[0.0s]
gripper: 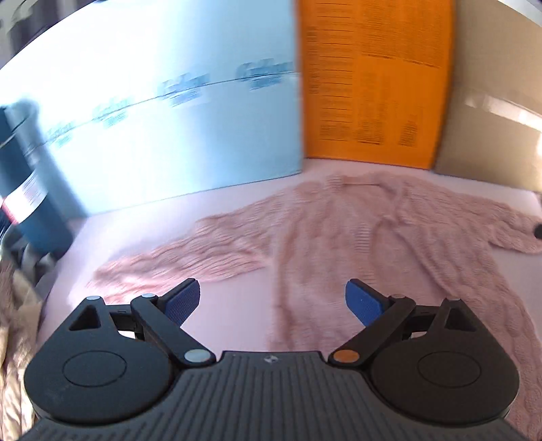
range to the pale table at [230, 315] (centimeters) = 19
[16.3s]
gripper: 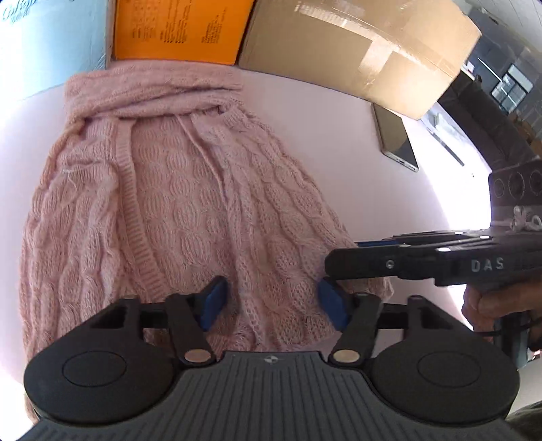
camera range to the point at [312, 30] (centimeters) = 29
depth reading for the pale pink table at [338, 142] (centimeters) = 30
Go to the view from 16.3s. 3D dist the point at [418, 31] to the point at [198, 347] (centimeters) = 50
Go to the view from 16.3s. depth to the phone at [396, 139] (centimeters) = 36
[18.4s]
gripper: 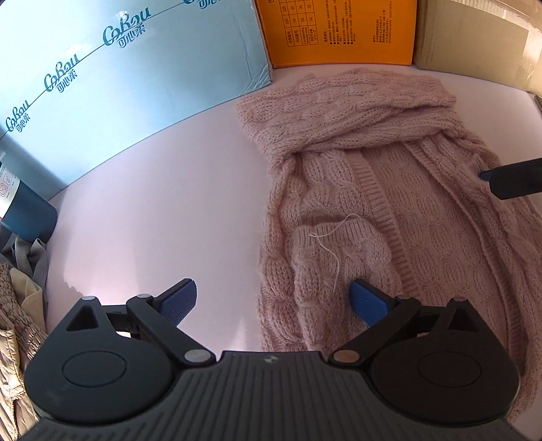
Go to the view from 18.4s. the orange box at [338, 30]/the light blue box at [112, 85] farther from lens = orange box
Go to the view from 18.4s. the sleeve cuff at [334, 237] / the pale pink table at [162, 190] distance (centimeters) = 17
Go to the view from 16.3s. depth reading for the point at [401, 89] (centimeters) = 39
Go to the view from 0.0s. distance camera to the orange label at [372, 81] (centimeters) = 26
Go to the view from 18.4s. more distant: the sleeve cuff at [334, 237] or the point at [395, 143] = point at [395, 143]
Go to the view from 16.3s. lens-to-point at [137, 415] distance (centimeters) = 4
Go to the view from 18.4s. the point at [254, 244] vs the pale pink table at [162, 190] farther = pale pink table at [162, 190]
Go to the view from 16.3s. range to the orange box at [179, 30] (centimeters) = 27
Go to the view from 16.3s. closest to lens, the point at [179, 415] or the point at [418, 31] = point at [179, 415]
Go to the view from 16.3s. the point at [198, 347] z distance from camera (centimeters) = 6
